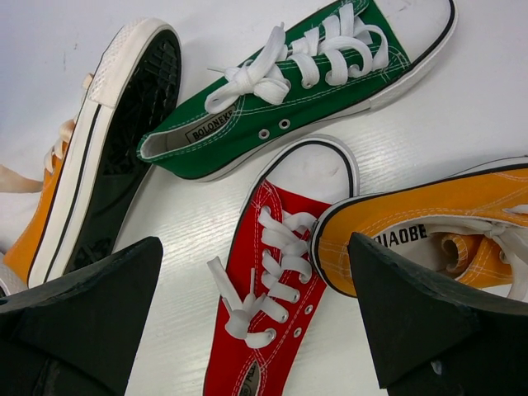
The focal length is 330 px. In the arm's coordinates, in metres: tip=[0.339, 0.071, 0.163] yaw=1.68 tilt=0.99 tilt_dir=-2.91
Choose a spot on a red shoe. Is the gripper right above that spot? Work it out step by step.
Red shoe: pixel (270, 288)
Spot straight below the gripper: (279, 239)
Offset right in the picture ≈ -0.007 m
Offset up in the picture ≈ -0.033 m
Picture right, in the arm's axes = (cos(yaw), sin(yaw)) = (cos(1.68), sin(1.68)) = (-0.109, 0.994)
Picture up, in the arm's axes = (-sin(yaw), cos(yaw)) = (-0.994, -0.109)
Move = offset right · picture right + offset up · picture up = -0.007 · (-0.109, 0.994) + (-0.033) · (-0.994, -0.109) = (0.034, -0.003) m
New position = tip + move = (0.339, 0.071) + (0.034, -0.003) = (0.373, 0.068) m
Distance to move = √(0.034² + (-0.003)²) = 0.034 m
Lined up (within 0.02 m)? 0.034 ≥ 0.02, so no
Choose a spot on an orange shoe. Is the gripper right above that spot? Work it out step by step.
Orange shoe: pixel (94, 173)
Spot straight below the gripper: (279, 239)
Offset right in the picture ≈ -0.126 m
Offset up in the picture ≈ 0.046 m
Picture right, in the arm's axes = (cos(yaw), sin(yaw)) = (cos(1.68), sin(1.68)) = (-0.109, 0.994)
Picture up, in the arm's axes = (-sin(yaw), cos(yaw)) = (-0.994, -0.109)
Move = offset right · picture right + offset up · picture up = -0.126 · (-0.109, 0.994) + 0.046 · (-0.994, -0.109) = (-0.032, -0.130) m
New position = tip + move = (0.339, 0.071) + (-0.032, -0.130) = (0.307, -0.059) m
Distance to move = √((-0.032)² + (-0.130)²) = 0.134 m
Lined up (within 0.02 m)? 0.134 ≥ 0.02, so no
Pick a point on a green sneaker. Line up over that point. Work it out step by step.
Green sneaker: pixel (367, 49)
Spot straight below the gripper: (279, 239)
Offset right in the picture ≈ 0.063 m
Offset up in the picture ≈ 0.123 m
Picture right, in the arm's axes = (cos(yaw), sin(yaw)) = (cos(1.68), sin(1.68)) = (-0.109, 0.994)
Picture up, in the arm's axes = (-sin(yaw), cos(yaw)) = (-0.994, -0.109)
Move = offset right · picture right + offset up · picture up = 0.063 · (-0.109, 0.994) + 0.123 · (-0.994, -0.109) = (-0.129, 0.049) m
New position = tip + move = (0.339, 0.071) + (-0.129, 0.049) = (0.210, 0.120) m
Distance to move = √((-0.129)² + 0.049²) = 0.138 m
Lined up before moving (within 0.02 m)? 0.138 ≥ 0.02, so no
